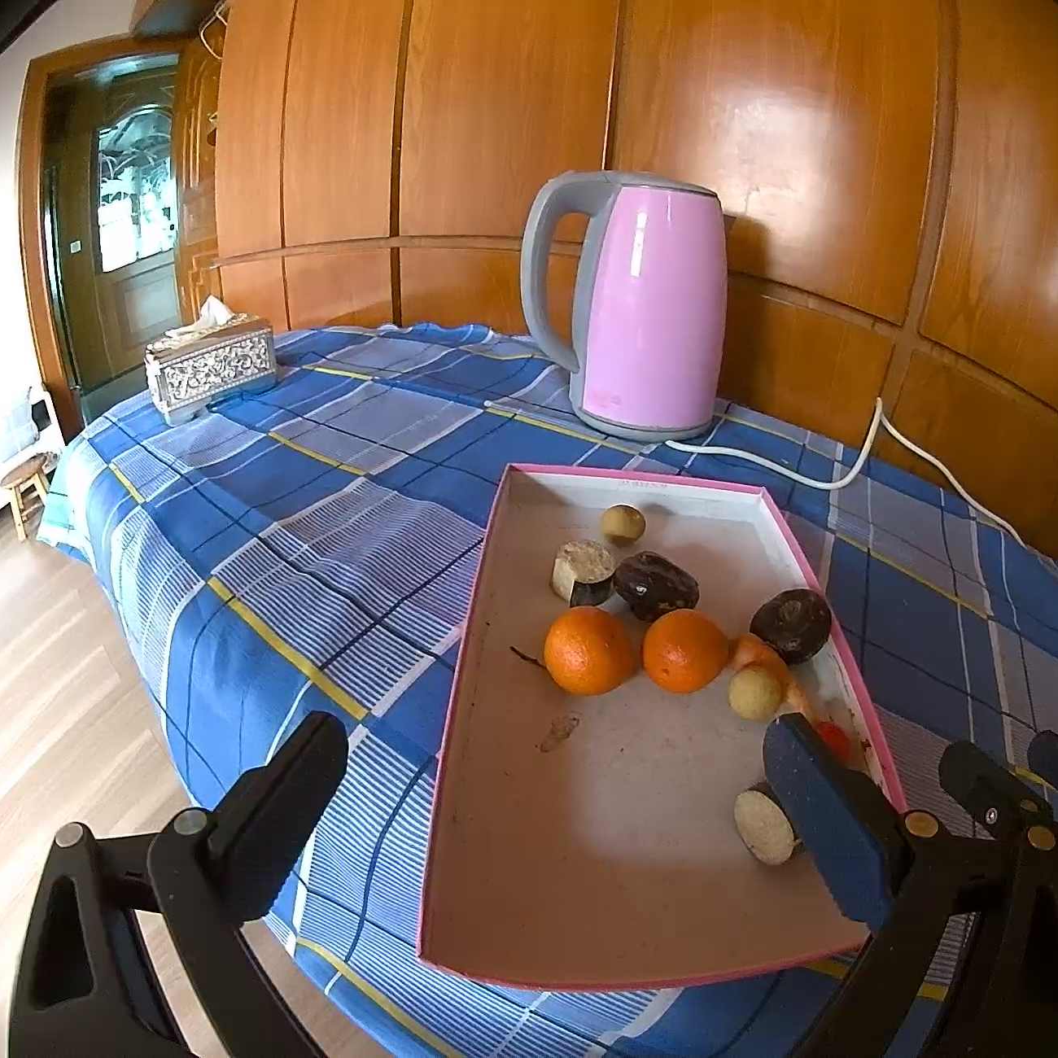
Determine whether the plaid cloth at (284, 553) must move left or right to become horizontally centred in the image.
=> right
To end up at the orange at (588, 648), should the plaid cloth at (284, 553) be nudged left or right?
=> right
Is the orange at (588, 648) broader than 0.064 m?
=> No.
